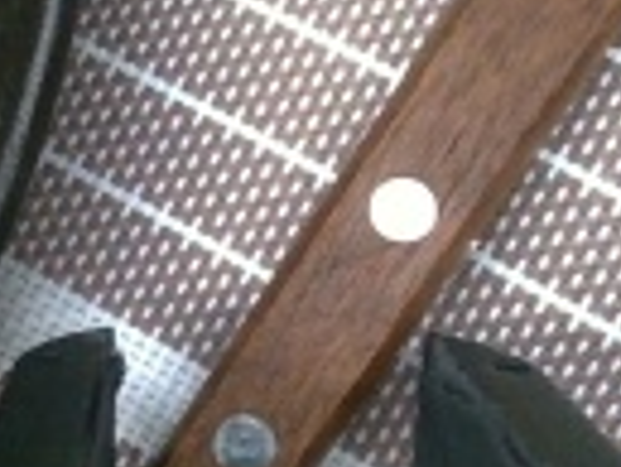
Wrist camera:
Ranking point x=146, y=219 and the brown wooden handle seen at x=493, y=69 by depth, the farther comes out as point x=146, y=219.
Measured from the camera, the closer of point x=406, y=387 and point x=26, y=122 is point x=26, y=122.
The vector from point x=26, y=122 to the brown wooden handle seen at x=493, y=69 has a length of 4.1 cm.
